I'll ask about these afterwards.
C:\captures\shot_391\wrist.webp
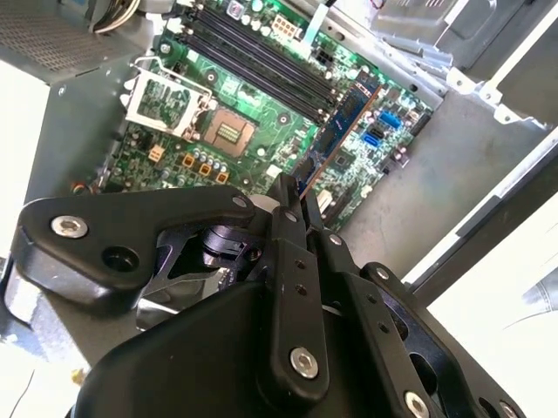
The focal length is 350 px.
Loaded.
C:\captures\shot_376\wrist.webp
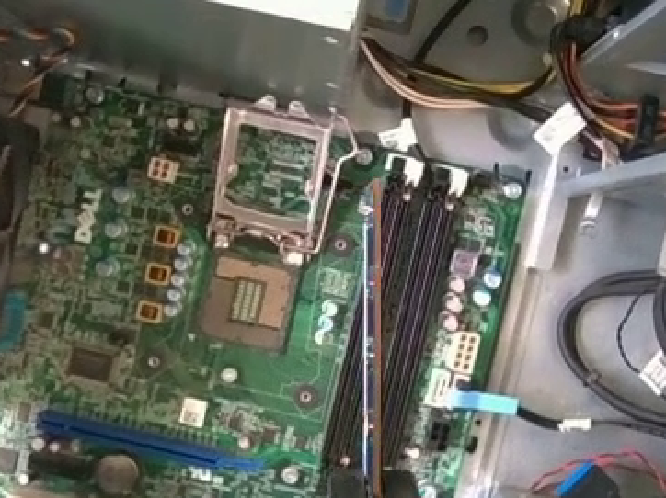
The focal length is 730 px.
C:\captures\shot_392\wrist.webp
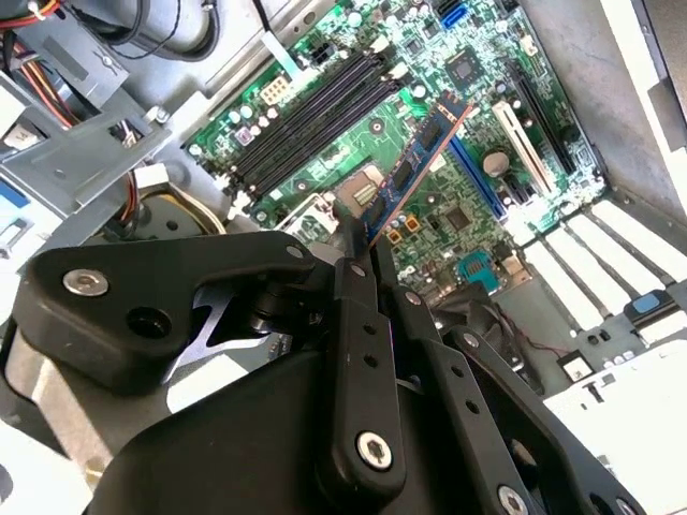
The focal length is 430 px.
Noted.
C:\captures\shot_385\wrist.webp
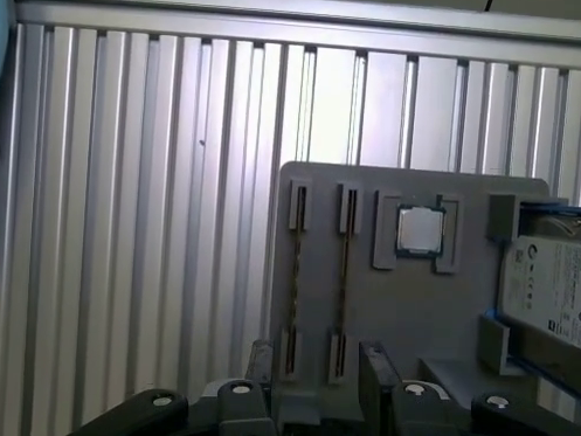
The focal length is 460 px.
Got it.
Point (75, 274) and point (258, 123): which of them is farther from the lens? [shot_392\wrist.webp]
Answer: That would be point (258, 123).
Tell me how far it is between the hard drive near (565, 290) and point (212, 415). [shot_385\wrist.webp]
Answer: Looks like 24.8 cm.
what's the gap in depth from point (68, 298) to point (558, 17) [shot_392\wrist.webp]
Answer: Close to 18.0 cm.
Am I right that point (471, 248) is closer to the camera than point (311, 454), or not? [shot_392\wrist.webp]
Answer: no
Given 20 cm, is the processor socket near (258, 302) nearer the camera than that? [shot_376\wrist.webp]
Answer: no
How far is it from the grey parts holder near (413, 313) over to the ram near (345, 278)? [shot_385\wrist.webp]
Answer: My estimate is 5.9 cm.
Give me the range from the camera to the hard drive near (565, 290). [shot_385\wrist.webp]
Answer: Close to 27.5 cm.
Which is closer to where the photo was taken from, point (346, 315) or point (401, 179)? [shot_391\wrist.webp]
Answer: Point (346, 315) is closest.
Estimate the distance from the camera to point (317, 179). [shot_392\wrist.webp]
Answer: Depth: 33.9 cm.
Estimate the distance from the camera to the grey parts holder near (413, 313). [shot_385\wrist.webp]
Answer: About 35.4 cm from the camera.
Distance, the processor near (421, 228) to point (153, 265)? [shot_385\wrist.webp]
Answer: Somewhere around 20.3 cm.
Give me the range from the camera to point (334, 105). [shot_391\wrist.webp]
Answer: Depth: 30.7 cm.
